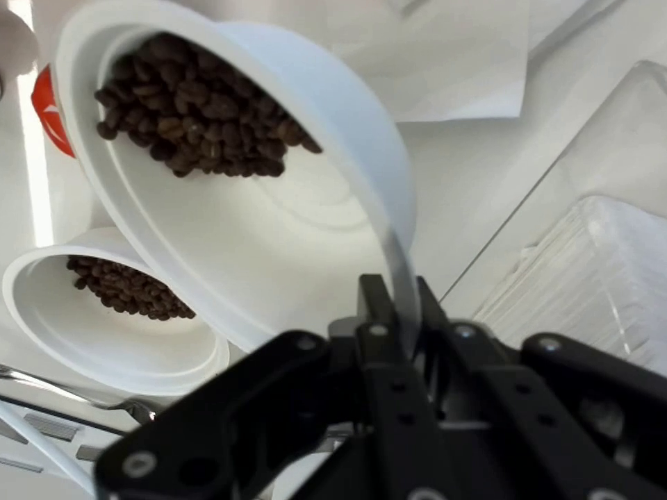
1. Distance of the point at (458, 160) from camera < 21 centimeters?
no
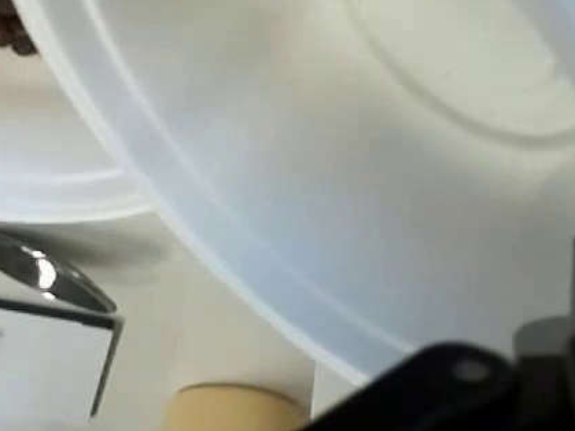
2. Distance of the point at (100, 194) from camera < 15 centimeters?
no
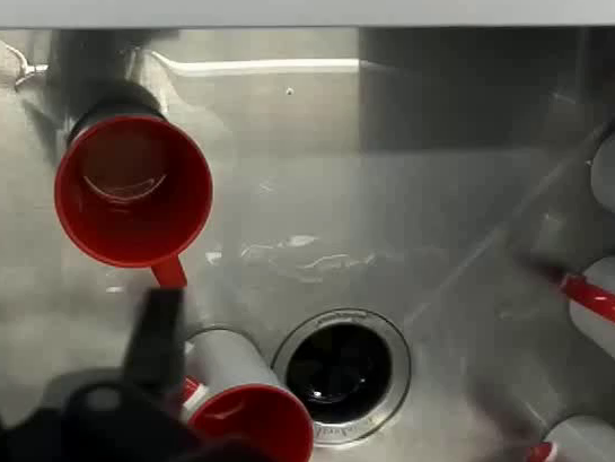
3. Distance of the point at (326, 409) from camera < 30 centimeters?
no
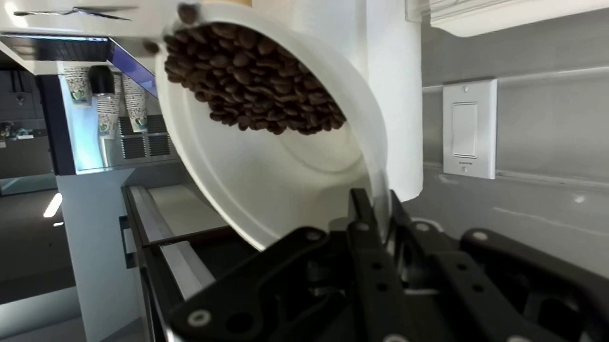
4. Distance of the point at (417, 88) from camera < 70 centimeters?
yes
